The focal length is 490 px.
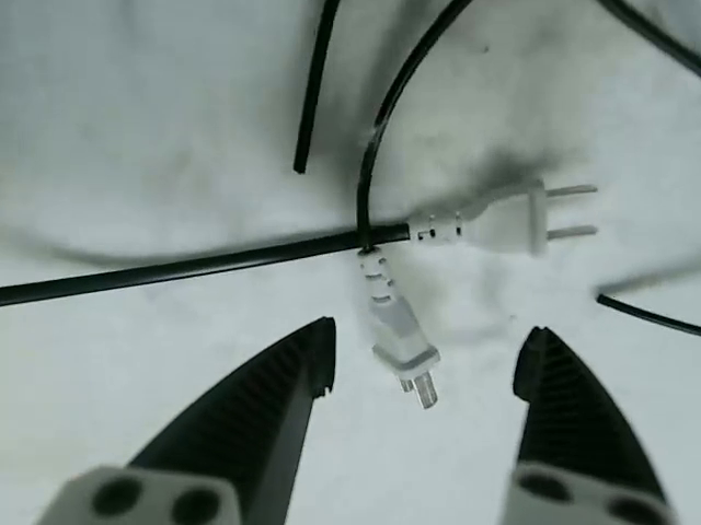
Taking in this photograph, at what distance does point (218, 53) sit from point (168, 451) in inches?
3.56

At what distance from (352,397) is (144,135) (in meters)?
0.11

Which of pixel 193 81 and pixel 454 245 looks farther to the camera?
pixel 454 245

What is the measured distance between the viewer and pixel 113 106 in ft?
0.40

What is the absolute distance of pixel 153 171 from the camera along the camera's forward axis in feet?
0.43

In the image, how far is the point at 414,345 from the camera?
16.1 cm

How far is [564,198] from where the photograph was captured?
0.16 metres

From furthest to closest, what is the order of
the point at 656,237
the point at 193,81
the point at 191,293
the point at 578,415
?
1. the point at 656,237
2. the point at 191,293
3. the point at 193,81
4. the point at 578,415

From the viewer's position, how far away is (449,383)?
187 millimetres

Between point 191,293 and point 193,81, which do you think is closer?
point 193,81

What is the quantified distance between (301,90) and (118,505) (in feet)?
0.33

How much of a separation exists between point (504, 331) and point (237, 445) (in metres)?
0.12

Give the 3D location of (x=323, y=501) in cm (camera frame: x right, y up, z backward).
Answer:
(-1.6, -9.9, -20.6)

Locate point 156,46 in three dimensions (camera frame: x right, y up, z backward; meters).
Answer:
(-0.049, 0.051, -0.117)

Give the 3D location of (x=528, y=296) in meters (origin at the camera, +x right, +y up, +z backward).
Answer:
(0.058, -0.012, -0.174)

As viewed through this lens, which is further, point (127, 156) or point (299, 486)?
point (299, 486)

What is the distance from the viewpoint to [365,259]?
0.488ft

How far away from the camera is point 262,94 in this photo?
12.6 centimetres

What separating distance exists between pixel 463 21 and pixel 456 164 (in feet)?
0.12

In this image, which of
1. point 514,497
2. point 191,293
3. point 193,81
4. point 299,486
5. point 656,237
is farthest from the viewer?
point 299,486

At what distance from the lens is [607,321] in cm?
18.7

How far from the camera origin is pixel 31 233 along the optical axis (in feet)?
0.43

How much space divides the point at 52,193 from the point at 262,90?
0.199 feet
